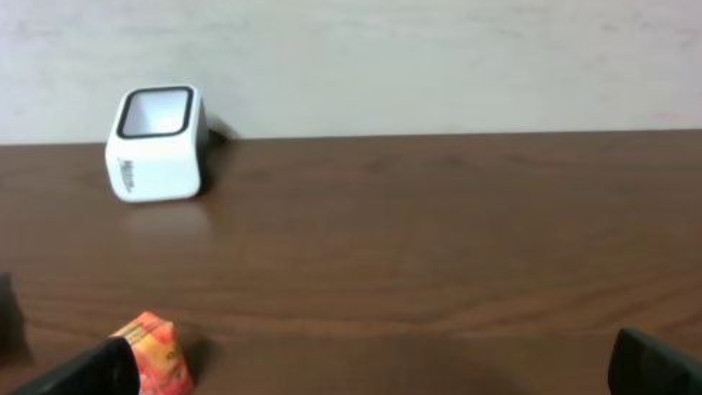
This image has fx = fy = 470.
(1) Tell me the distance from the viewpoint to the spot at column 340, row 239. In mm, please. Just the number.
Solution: 413
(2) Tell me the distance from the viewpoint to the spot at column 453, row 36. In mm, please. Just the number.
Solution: 533
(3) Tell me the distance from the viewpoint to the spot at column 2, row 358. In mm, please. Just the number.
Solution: 314
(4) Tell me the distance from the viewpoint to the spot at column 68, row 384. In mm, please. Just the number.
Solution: 75
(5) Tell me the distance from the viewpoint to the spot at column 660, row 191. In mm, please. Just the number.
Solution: 455
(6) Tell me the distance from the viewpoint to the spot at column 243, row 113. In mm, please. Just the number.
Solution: 592
